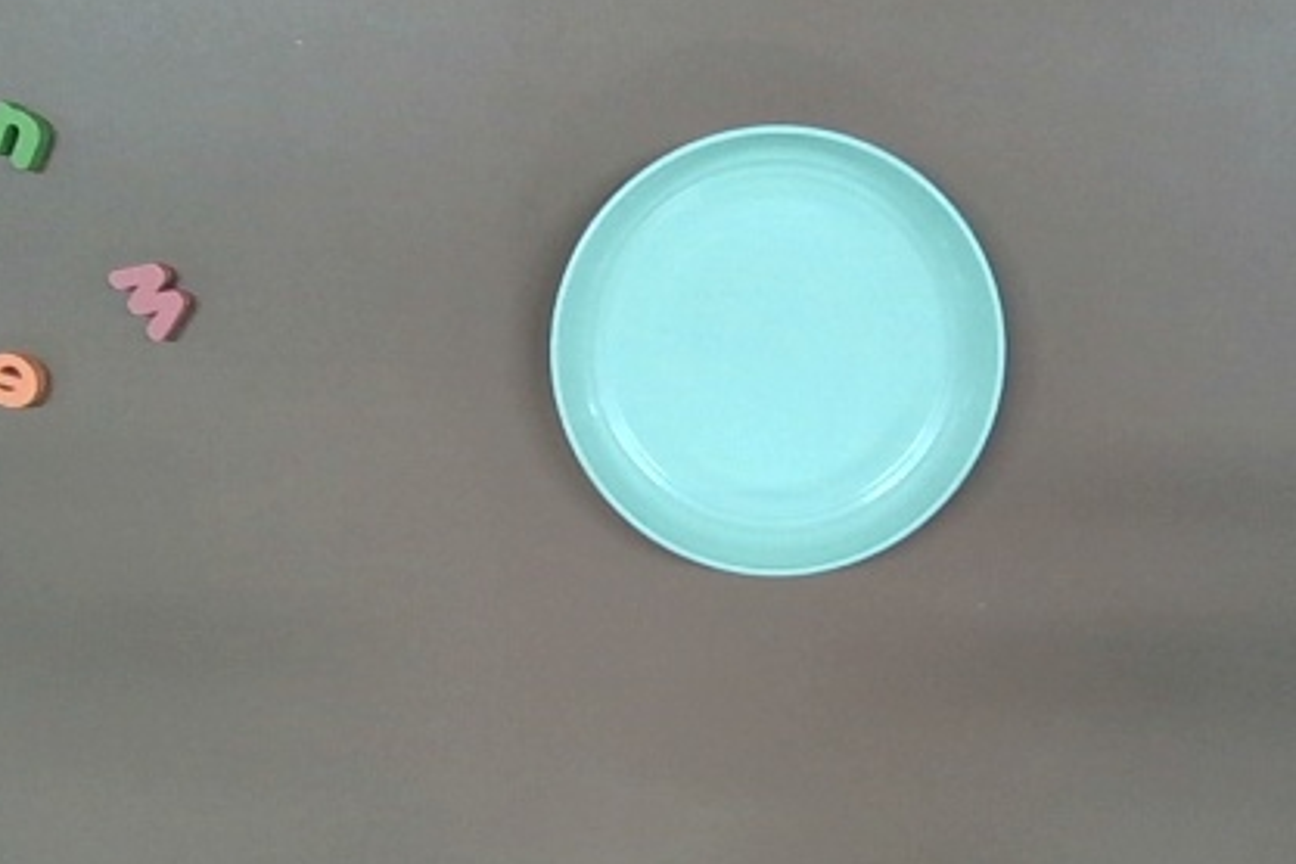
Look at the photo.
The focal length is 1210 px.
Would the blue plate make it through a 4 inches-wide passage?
no

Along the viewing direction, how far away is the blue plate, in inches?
21.4

